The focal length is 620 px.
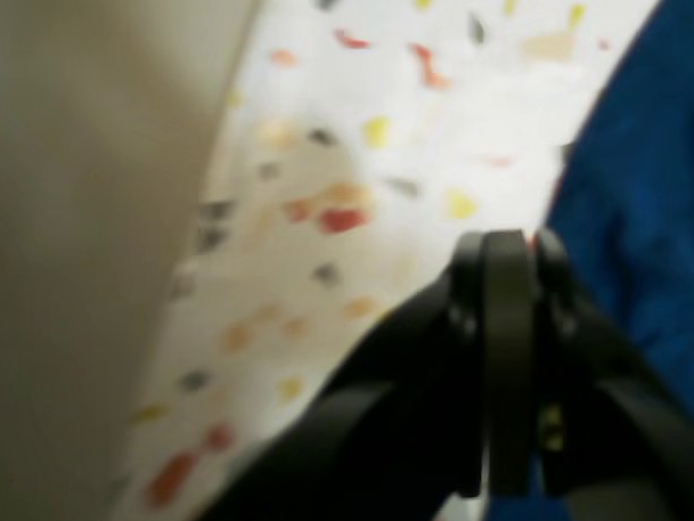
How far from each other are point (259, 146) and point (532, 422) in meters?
0.166

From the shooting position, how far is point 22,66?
27.0cm

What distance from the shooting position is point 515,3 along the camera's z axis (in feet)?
0.701

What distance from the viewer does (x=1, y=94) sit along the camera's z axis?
0.891 ft

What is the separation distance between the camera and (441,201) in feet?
0.702

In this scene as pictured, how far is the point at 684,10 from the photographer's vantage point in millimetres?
190

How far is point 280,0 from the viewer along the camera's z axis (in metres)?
0.241

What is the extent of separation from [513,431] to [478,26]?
166mm

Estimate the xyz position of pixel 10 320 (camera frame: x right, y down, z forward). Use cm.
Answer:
(-12.5, 2.5, 27.5)

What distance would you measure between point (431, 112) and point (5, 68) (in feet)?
0.528

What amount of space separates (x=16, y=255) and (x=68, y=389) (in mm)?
54

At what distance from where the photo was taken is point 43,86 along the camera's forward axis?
0.882 feet

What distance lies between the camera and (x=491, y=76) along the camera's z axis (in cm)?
21.3

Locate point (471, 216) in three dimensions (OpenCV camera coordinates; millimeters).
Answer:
(42, -15, 209)

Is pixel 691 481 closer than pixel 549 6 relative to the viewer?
Yes

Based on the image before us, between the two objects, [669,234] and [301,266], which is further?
[301,266]

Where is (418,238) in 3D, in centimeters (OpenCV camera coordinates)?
(2.5, -0.7, 21.5)

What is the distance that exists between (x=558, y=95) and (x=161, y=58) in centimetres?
14.8

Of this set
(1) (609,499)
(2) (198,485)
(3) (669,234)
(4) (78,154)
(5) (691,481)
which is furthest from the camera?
(4) (78,154)

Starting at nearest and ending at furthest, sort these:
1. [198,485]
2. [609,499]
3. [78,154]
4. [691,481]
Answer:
1. [691,481]
2. [609,499]
3. [198,485]
4. [78,154]

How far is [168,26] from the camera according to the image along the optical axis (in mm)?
256

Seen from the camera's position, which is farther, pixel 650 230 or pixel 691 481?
pixel 650 230

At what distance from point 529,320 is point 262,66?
0.575 ft
